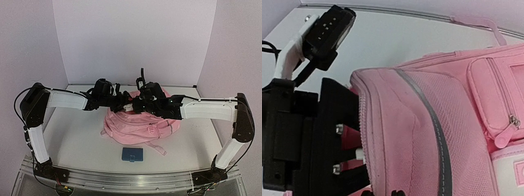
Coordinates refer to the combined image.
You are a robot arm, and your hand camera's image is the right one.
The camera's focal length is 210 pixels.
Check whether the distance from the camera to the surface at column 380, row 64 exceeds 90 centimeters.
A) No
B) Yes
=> A) No
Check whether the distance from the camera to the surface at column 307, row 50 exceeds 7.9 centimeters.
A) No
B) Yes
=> B) Yes
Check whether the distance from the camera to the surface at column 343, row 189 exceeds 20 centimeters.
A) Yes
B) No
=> B) No
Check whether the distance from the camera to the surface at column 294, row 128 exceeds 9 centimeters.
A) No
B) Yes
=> B) Yes
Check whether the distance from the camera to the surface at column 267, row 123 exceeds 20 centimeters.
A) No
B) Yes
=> A) No
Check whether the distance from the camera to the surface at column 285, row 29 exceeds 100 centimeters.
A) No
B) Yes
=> A) No
